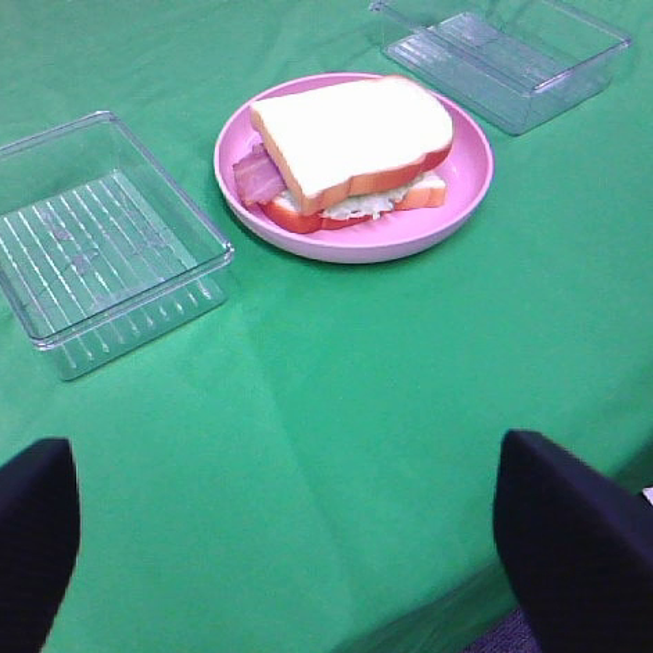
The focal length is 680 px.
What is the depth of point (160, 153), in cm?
57.5
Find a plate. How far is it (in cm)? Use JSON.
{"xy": [399, 234], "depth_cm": 49.9}
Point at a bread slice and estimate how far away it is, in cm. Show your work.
Pixel: (357, 137)
Edges: (273, 160), (443, 107)
Size in the image = √((443 − 273)² + (160 − 107)²) = 178 px
Actual size ≈ 13.8 cm
Depth = focal length × actual size ÷ size in the image = 680 × 13.8 ÷ 178 = 52.7 cm
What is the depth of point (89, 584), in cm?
34.8
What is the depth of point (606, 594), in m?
0.086
